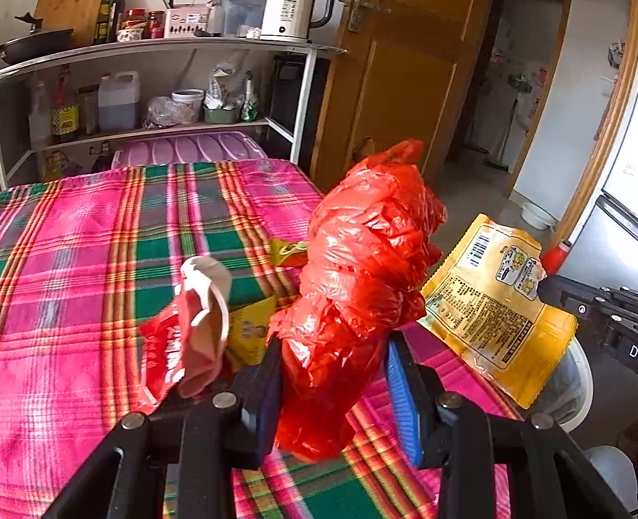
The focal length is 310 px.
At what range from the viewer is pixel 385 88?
1.082 meters

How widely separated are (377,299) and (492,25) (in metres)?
3.209

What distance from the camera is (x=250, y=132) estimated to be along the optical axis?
123.6 centimetres

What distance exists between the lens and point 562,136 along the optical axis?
5.483 feet

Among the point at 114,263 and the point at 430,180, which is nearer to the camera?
the point at 114,263

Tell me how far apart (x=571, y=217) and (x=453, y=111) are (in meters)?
0.773

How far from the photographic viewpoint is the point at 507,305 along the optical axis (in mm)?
189

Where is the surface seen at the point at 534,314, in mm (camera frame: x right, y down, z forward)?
(145, 38, 173)

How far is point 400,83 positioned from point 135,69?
1.056 m

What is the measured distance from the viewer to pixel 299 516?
0.420ft

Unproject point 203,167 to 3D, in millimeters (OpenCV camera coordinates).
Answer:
(-172, -135, 431)

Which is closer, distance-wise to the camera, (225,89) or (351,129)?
(225,89)

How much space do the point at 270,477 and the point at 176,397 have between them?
0.077 meters

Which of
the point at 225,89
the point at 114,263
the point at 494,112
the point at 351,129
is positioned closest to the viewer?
the point at 114,263

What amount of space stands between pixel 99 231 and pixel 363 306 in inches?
12.65

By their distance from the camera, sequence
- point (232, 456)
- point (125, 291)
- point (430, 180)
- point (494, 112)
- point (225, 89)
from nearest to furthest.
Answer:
point (232, 456) → point (125, 291) → point (225, 89) → point (430, 180) → point (494, 112)

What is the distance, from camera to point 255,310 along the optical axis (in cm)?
20.5

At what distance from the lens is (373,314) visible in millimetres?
99

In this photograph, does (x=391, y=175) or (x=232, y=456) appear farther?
(x=391, y=175)

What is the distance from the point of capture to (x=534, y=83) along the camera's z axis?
8.155 feet

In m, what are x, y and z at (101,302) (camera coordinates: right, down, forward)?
(-0.184, 0.036, 0.217)

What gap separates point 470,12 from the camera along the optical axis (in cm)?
98.1
